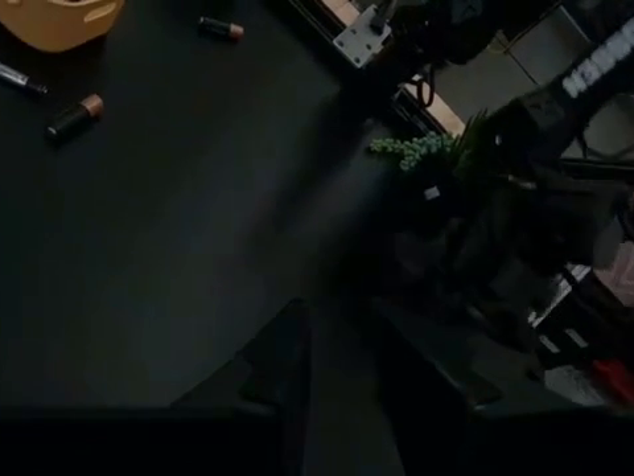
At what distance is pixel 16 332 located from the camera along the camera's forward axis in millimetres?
239

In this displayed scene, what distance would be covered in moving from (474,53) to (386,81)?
0.113 m

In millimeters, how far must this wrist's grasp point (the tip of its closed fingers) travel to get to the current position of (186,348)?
217

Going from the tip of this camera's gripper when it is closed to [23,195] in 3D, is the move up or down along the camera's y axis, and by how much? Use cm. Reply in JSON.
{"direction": "up", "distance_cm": 4.9}

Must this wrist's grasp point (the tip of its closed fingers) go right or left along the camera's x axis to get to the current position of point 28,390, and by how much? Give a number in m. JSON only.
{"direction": "left", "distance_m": 0.168}

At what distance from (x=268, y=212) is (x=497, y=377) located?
0.340m

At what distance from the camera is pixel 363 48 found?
0.599 metres

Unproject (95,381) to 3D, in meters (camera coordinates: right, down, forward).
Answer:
(-0.135, 0.088, 0.253)

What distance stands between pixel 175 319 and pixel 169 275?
1.31 inches

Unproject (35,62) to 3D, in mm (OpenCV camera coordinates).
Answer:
(-217, -135, 319)

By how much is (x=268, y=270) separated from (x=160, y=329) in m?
0.107

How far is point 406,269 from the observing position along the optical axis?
0.479 metres

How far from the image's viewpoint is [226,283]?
1.106 feet

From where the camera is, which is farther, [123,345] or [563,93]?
[563,93]

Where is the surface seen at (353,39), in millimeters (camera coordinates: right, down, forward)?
(50, -275, 596)

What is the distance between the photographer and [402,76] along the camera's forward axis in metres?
0.563

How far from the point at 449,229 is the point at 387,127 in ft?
0.524

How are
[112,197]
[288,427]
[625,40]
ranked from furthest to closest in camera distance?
1. [625,40]
2. [112,197]
3. [288,427]

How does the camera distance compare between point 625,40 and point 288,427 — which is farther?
point 625,40

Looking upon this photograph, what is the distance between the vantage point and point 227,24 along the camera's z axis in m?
0.459

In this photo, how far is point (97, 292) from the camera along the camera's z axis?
275mm

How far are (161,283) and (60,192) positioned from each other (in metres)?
0.094

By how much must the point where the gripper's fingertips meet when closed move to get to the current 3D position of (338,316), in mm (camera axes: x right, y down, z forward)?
(14, 52, 281)

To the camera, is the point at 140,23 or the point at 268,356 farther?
the point at 140,23

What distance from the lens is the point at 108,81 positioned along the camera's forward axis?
0.352m

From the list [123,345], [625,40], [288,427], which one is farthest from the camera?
[625,40]

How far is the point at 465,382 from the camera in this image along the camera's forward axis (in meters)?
0.064
